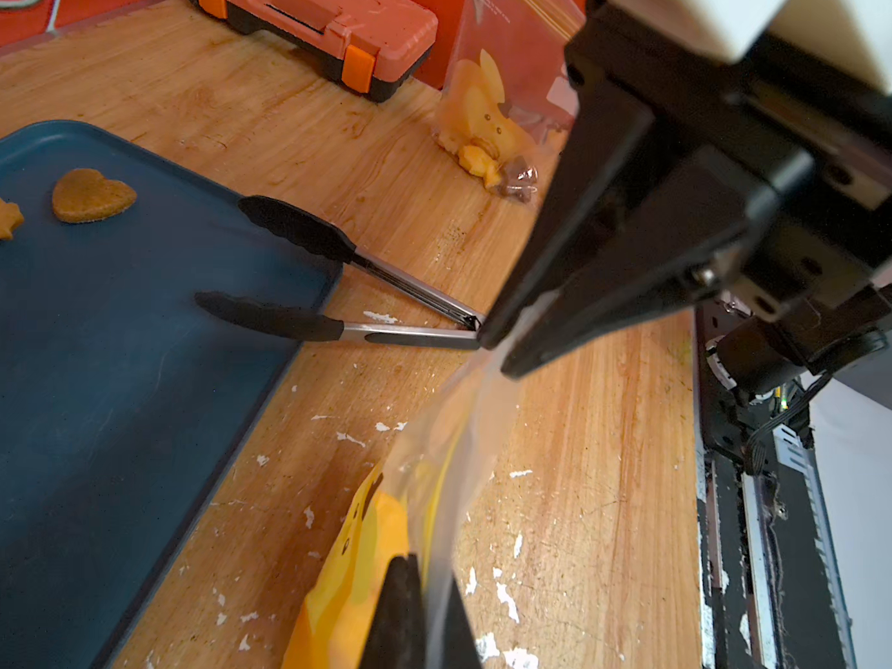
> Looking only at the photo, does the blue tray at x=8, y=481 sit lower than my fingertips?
no
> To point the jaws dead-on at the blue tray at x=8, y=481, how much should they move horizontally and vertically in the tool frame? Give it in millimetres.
217 left, 78 down
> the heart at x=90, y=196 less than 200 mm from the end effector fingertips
no
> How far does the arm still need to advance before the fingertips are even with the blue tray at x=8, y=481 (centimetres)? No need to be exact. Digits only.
11
